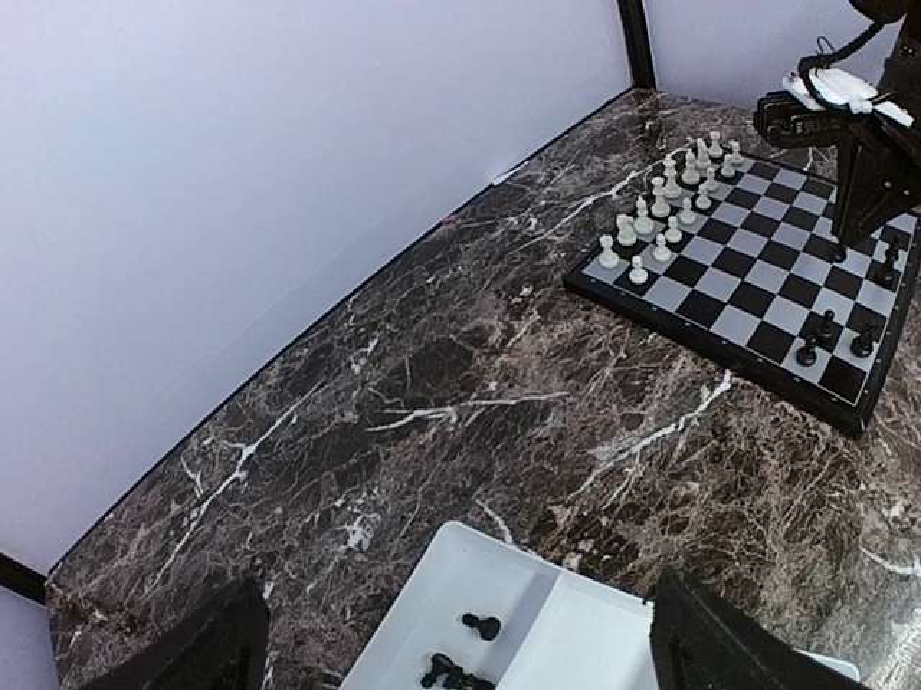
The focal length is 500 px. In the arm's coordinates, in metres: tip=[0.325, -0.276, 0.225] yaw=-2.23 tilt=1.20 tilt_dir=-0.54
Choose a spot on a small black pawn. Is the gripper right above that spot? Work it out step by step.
Small black pawn: at (487, 626)
Where the gripper would land: (570, 676)
Offset right in the image ≈ -0.047 m
Offset up in the image ≈ 0.036 m
Image right, in the arm's axes = (cos(yaw), sin(yaw)) = (cos(-2.23), sin(-2.23)) = (-0.612, -0.790)
Image up, in the arm's axes = (-sin(yaw), cos(yaw)) = (0.790, -0.612)
Move = offset right · image right + offset up · image up = -0.047 · (-0.612, -0.790) + 0.036 · (0.790, -0.612) = (0.057, 0.015) m
Goal = tip + move = (0.325, -0.276) + (0.057, 0.015) = (0.382, -0.261) m
Length of the move = √(0.057² + 0.015²) = 0.059 m
Lined up (within 0.02 m)? 0.059 ≥ 0.02, so no
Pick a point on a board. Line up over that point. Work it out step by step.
Board: at (750, 281)
Where the gripper would land: (570, 676)
Offset right in the image ≈ 0.196 m
Offset up in the image ≈ 0.256 m
Image right, in the arm's axes = (cos(yaw), sin(yaw)) = (cos(-2.23), sin(-2.23)) = (-0.612, -0.790)
Image up, in the arm's axes = (-sin(yaw), cos(yaw)) = (0.790, -0.612)
Move = offset right · image right + offset up · image up = 0.196 · (-0.612, -0.790) + 0.256 · (0.790, -0.612) = (0.082, -0.312) m
Goal = tip + move = (0.325, -0.276) + (0.082, -0.312) = (0.407, -0.588) m
Length of the move = √(0.082² + (-0.312)²) = 0.323 m
Already lined up (within 0.02 m)? 0.323 ≥ 0.02, so no
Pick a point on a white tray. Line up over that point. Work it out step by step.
White tray: at (573, 633)
Where the gripper would land: (570, 676)
Offset right in the image ≈ 0.003 m
Offset up in the image ≈ 0.027 m
Image right, in the arm's axes = (cos(yaw), sin(yaw)) = (cos(-2.23), sin(-2.23)) = (-0.612, -0.790)
Image up, in the arm's axes = (-sin(yaw), cos(yaw)) = (0.790, -0.612)
Move = offset right · image right + offset up · image up = 0.003 · (-0.612, -0.790) + 0.027 · (0.790, -0.612) = (0.019, -0.019) m
Goal = tip + move = (0.325, -0.276) + (0.019, -0.019) = (0.344, -0.295) m
Length of the move = √(0.019² + (-0.019)²) = 0.027 m
Already lined up (within 0.02 m)? 0.027 ≥ 0.02, so no
